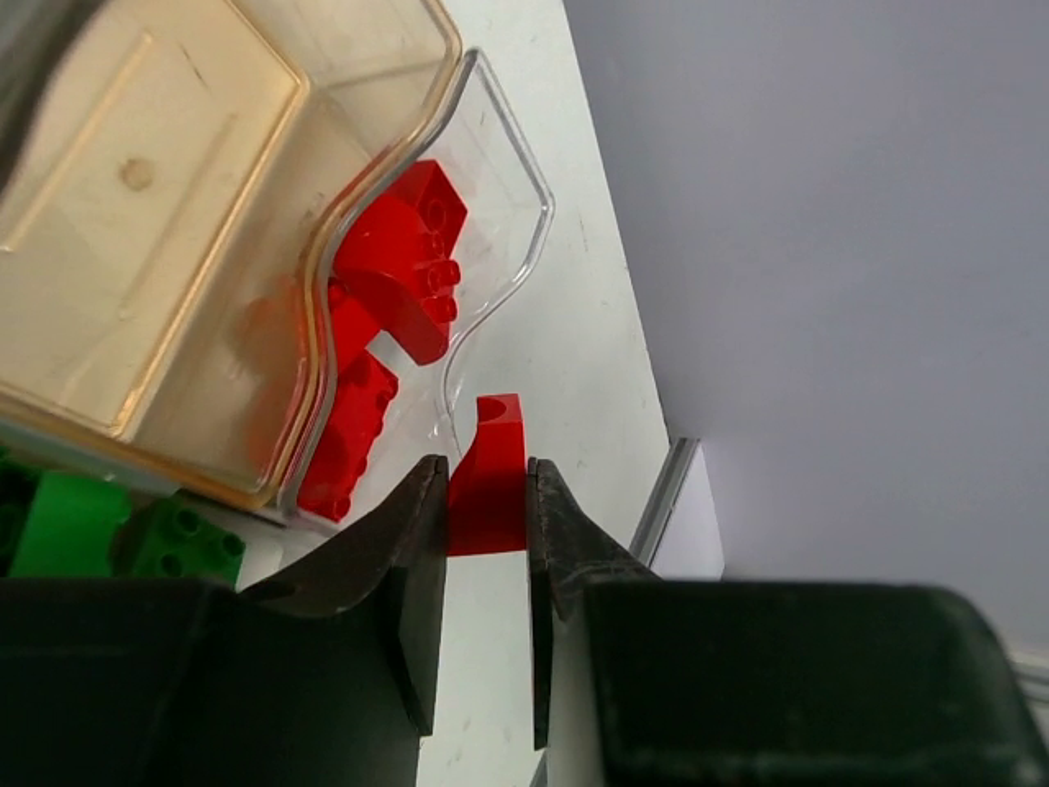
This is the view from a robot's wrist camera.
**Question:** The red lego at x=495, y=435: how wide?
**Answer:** about 0.016m

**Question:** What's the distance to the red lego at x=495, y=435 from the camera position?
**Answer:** about 0.137m

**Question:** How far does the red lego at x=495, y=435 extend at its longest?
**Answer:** about 0.035m

